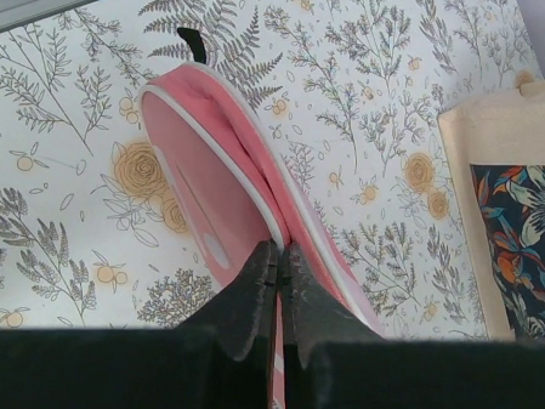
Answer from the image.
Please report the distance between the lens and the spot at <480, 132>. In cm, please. ~44.1 cm
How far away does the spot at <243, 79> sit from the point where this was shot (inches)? ~14.8 in
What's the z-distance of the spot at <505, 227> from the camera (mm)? ~424 mm
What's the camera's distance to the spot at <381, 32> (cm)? ~44.4 cm
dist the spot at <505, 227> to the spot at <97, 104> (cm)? ~35.8 cm
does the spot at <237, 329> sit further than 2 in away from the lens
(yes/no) yes
